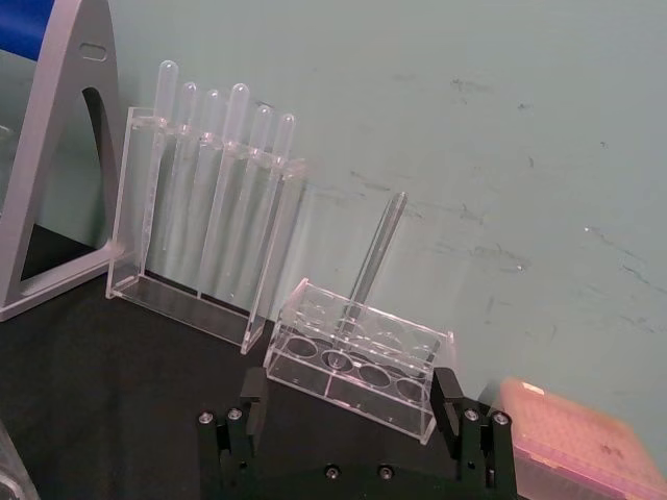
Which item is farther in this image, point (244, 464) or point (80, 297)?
point (80, 297)

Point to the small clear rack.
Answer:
[360,359]

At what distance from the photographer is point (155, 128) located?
0.351 meters

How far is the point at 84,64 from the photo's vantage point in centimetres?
32.2

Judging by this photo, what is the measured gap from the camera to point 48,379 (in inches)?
11.59

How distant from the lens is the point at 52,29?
0.301 meters

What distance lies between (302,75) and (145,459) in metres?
0.326

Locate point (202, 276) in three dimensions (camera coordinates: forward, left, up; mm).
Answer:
(453, 142, -29)

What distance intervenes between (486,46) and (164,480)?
1.286 ft

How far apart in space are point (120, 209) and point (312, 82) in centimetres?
20.9

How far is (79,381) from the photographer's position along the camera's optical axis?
0.989ft

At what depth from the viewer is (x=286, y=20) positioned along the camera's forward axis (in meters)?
0.360

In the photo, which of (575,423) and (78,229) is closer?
(575,423)

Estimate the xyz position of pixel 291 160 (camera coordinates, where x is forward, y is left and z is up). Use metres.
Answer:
(0.352, 0.034, 0.077)

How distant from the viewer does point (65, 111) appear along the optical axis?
1.053 ft

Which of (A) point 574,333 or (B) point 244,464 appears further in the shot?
(A) point 574,333

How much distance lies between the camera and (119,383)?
12.20 inches

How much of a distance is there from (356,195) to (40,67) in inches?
10.68
